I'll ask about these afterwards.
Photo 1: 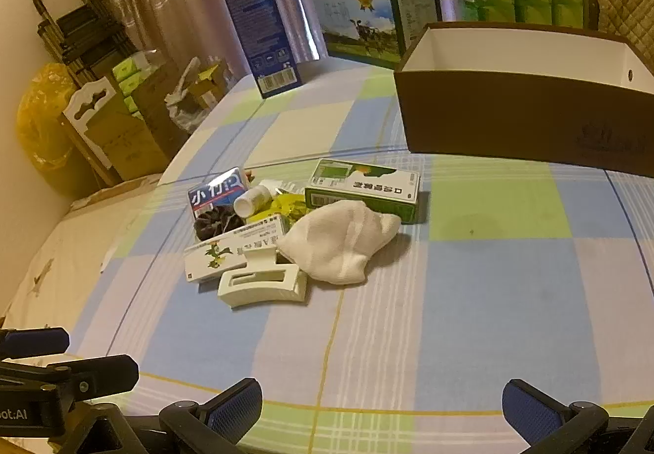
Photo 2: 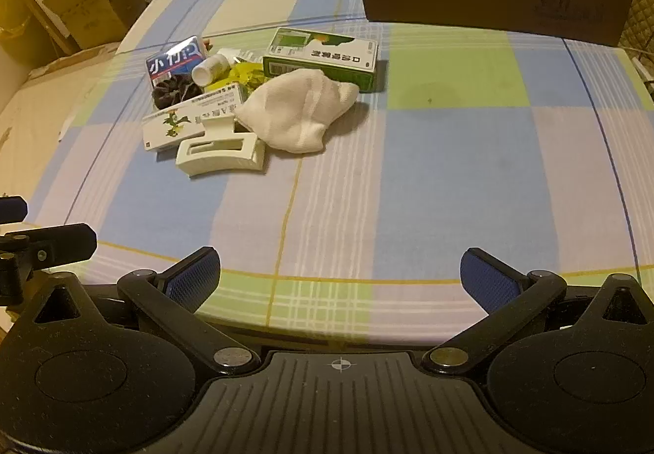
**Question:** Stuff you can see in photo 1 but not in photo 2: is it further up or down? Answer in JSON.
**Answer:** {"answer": "up"}

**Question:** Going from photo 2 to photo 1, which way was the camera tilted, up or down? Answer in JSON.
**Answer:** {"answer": "up"}

